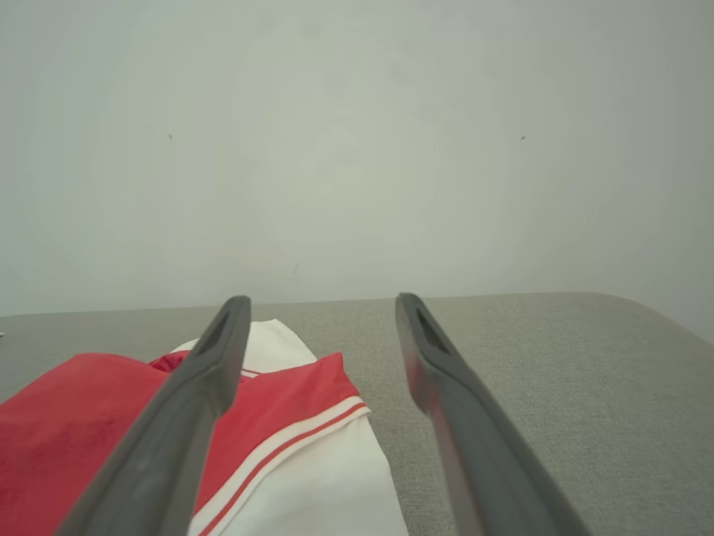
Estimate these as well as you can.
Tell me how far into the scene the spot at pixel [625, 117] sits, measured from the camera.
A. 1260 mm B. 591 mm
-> B
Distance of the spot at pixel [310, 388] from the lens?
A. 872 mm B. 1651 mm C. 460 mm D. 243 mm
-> D
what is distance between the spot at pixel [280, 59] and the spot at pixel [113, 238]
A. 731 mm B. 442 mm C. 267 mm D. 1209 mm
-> B
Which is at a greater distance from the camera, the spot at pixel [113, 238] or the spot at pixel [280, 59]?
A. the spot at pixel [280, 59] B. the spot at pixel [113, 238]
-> B
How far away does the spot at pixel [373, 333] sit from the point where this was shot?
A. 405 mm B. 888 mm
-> A
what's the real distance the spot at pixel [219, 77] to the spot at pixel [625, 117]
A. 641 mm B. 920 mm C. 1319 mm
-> A
